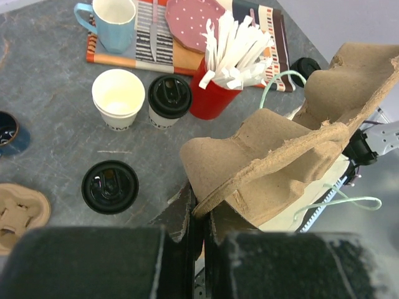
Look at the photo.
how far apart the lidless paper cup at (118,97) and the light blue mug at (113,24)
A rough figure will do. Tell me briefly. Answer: roughly 17 cm
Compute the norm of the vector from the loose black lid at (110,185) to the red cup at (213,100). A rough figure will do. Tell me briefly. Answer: Approximately 27 cm.
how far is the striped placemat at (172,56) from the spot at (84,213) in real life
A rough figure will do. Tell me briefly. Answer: Around 43 cm.
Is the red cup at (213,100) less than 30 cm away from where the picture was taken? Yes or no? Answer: No.
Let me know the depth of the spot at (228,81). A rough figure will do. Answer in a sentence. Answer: The camera is 43 cm from the spot at (228,81).
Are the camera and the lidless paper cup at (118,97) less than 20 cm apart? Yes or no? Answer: No.
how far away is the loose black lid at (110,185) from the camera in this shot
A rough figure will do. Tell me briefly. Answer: About 39 cm.
